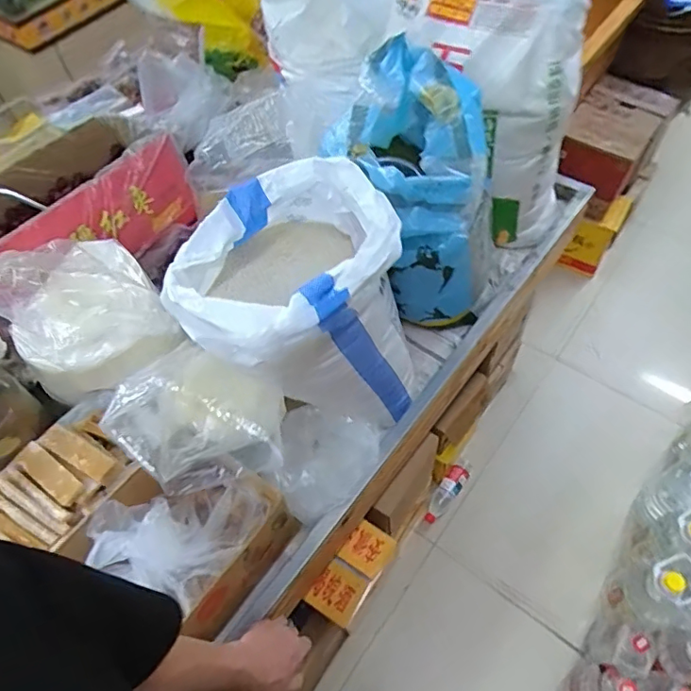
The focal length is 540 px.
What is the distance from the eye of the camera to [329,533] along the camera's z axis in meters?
0.877

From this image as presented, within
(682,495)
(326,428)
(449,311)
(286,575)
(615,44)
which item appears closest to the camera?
(286,575)

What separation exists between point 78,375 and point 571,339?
1694 millimetres

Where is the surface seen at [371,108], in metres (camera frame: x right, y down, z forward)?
(0.039, -0.357, 0.810)

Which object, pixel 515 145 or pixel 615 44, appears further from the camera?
pixel 615 44

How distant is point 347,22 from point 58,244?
728 millimetres

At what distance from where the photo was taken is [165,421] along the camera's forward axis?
2.823 ft

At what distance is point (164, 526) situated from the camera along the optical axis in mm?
781

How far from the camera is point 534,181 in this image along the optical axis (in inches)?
43.07

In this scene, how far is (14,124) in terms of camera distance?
1.504 meters

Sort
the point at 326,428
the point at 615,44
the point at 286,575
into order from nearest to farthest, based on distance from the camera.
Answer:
the point at 286,575
the point at 326,428
the point at 615,44

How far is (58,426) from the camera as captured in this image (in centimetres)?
89.8

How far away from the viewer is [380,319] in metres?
0.838

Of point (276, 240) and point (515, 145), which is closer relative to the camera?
point (276, 240)

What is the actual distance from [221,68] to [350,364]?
1.039m

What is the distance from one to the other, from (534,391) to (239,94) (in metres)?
1.303

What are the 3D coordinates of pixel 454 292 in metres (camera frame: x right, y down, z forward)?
(0.208, -0.102, 1.028)

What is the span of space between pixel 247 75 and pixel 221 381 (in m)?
0.935

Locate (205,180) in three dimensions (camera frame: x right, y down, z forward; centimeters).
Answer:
(-29.7, -34.9, 114.1)

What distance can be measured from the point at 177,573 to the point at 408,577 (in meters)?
0.948

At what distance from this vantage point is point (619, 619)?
4.400ft

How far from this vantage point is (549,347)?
6.362 ft

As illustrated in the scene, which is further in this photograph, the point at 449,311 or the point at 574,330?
the point at 574,330
